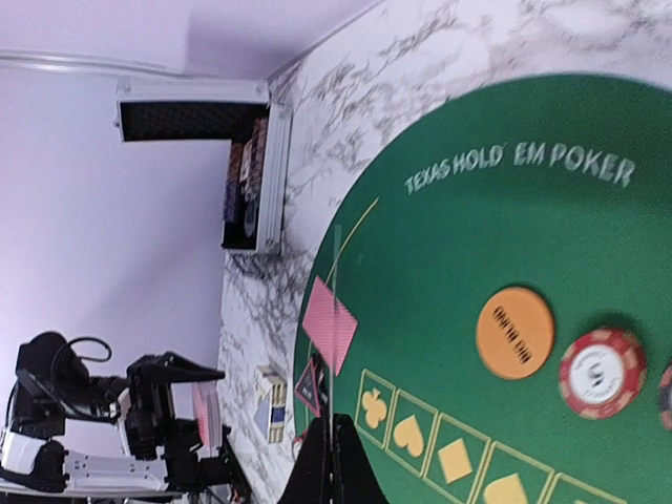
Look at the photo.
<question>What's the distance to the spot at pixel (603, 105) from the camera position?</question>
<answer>~13.3 cm</answer>
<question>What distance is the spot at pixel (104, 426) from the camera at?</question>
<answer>~67.6 cm</answer>
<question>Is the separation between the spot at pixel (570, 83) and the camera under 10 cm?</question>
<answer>No</answer>
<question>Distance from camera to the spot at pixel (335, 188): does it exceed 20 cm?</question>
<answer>Yes</answer>
